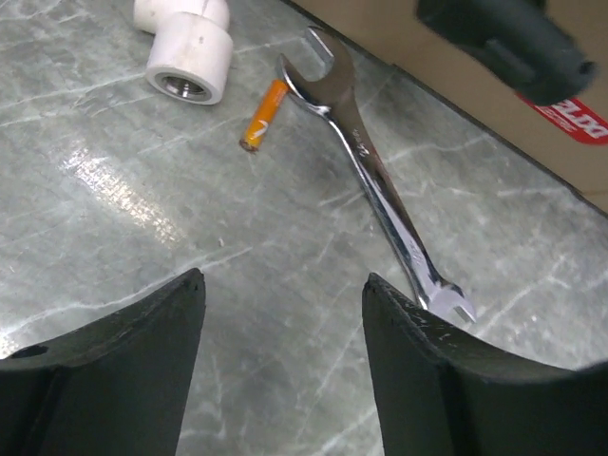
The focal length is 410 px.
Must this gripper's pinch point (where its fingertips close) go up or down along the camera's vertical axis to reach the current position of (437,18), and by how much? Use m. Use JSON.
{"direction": "up", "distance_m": 0.076}

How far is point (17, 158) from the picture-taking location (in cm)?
19.0

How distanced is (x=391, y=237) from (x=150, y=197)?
14.8 centimetres

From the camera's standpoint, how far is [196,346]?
0.453 feet

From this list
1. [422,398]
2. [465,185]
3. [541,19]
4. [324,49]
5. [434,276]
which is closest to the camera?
[422,398]

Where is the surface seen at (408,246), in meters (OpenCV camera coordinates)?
(0.067, 0.012, 0.267)

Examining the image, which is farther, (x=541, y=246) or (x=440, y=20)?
(x=541, y=246)

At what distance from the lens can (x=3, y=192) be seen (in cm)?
18.7

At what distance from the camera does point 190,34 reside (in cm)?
18.8

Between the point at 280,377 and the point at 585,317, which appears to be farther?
the point at 585,317

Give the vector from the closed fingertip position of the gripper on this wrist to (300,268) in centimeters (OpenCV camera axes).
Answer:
(0.6, 0.6, 9.4)

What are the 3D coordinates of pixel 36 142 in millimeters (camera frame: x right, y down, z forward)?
(-128, -41, 193)

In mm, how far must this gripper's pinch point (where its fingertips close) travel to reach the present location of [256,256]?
86

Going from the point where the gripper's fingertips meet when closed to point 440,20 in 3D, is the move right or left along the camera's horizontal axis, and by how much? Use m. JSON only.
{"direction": "right", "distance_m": 0.045}

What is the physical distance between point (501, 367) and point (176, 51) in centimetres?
18.1

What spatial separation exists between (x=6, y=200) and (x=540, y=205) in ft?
1.17

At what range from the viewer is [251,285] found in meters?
0.23

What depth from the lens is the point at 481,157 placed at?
0.30 meters

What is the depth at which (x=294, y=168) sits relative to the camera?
245 mm

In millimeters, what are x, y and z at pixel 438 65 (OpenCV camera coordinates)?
(80, -97, 244)

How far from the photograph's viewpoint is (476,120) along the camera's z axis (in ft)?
1.00

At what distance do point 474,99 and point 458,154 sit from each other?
4.4cm

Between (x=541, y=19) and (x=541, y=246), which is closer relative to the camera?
(x=541, y=19)

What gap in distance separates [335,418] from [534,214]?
8.66 inches

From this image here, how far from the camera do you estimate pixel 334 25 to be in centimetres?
24.4

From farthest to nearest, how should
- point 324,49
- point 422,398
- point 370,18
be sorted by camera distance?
point 324,49
point 370,18
point 422,398

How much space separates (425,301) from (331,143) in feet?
0.40
